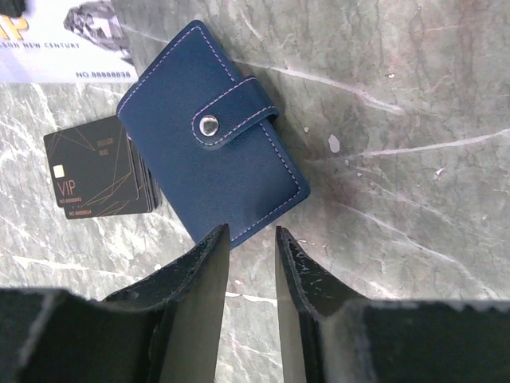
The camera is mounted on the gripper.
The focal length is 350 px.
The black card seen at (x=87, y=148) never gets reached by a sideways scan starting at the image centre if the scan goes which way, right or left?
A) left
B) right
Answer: B)
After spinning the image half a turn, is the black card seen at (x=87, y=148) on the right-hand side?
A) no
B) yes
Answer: B)
